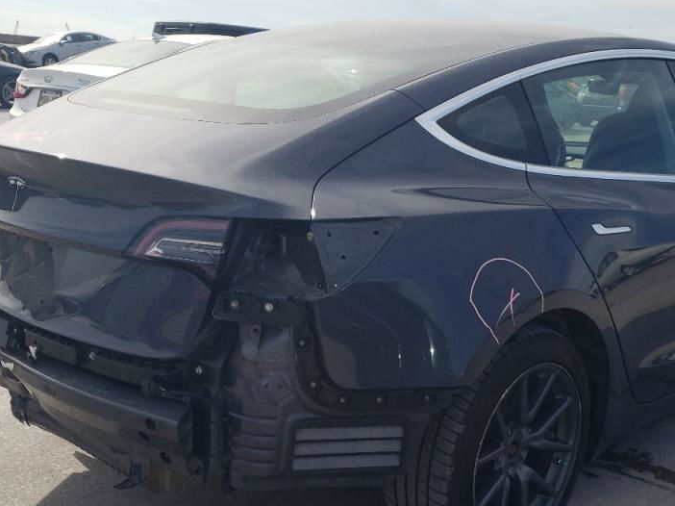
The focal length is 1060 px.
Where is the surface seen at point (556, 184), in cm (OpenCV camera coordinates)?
(68, -21, 326)

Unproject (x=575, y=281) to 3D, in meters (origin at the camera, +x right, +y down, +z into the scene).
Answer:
(0.72, 0.08, 3.17)

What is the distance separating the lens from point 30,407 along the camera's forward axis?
3.10m

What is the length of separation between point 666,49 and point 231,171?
2133mm

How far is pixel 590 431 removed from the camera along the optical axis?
141 inches

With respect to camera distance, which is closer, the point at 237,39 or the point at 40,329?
the point at 40,329

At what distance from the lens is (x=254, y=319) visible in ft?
8.42

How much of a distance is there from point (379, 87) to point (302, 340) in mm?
918

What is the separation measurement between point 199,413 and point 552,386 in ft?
3.85

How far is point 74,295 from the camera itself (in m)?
2.90

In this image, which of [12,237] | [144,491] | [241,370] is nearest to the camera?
[241,370]

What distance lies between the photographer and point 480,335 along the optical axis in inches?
111

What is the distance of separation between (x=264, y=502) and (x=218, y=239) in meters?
1.36

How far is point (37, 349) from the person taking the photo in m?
3.02

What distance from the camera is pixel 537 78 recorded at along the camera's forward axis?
338 cm

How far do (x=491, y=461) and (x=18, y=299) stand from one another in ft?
4.74

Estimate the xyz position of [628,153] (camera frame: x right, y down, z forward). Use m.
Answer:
(1.01, -0.35, 3.67)

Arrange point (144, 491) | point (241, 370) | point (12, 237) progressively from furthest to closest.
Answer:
point (144, 491) → point (12, 237) → point (241, 370)

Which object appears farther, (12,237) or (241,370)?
(12,237)

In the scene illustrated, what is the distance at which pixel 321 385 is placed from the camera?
2.63 metres

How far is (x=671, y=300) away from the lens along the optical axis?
3689 millimetres

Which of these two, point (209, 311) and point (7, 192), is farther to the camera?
point (7, 192)

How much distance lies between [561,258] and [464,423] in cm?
61
